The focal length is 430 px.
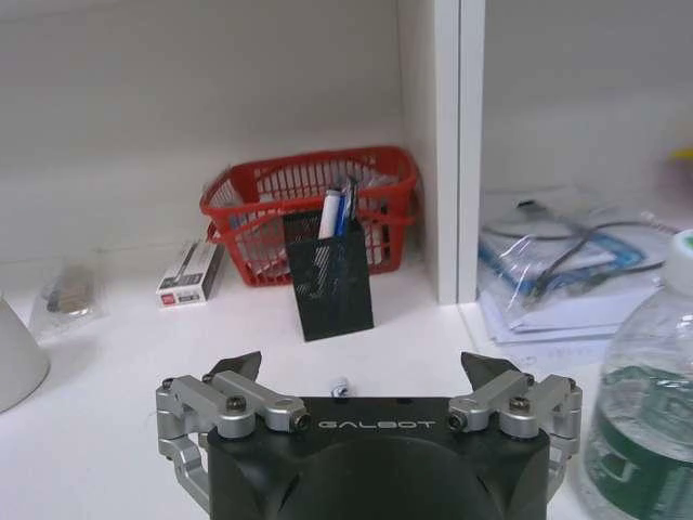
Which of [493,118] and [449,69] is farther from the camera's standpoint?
[493,118]

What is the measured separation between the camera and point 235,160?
0.609 metres

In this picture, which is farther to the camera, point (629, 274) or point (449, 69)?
point (629, 274)

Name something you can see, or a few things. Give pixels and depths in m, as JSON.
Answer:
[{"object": "cup", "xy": [327, 276], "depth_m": 0.393}]

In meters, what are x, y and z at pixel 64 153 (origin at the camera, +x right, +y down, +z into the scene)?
(-0.396, -0.159, 0.602)

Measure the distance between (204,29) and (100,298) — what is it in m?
0.364

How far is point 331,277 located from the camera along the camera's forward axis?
39.4cm

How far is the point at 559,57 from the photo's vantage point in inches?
21.53

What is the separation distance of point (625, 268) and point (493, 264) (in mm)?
125

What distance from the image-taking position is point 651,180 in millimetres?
628

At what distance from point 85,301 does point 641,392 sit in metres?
0.563

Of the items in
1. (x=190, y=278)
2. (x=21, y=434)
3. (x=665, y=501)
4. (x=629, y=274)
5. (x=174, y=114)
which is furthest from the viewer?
(x=174, y=114)

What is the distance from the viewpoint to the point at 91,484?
0.312m

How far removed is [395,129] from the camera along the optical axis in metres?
0.588

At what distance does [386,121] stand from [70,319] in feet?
1.538

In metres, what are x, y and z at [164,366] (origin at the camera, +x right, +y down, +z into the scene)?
(-0.175, 0.102, 0.418)

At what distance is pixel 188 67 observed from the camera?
0.548m

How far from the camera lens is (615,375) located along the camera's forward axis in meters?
0.209
